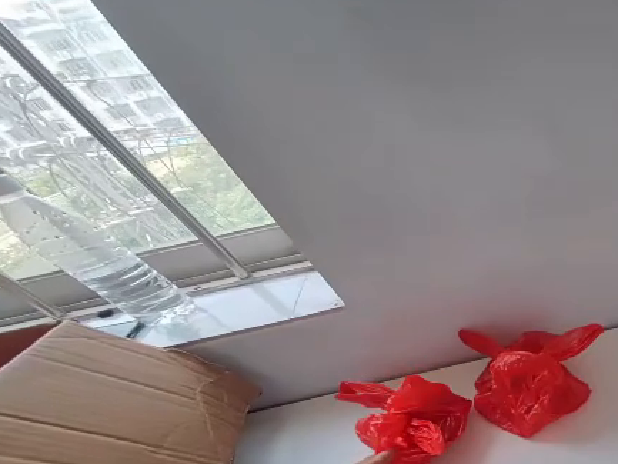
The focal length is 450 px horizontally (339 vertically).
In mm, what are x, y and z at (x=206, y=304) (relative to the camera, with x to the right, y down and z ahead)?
(-134, 134, 754)

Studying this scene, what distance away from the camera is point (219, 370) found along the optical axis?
611 mm

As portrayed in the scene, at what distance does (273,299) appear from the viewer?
72.3 cm

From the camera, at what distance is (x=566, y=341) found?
409 millimetres

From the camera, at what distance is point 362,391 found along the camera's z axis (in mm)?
538

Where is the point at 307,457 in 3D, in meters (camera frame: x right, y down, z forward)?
(-0.029, 0.389, 0.610)

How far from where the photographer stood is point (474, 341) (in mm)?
515

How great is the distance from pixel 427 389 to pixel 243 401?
23.2 centimetres

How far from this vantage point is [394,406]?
1.499 feet

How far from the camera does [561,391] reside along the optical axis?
36.9cm

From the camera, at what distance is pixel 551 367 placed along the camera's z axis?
376mm

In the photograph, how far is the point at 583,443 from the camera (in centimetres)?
45.0

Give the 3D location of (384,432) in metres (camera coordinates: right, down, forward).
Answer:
(0.048, 0.245, 0.417)
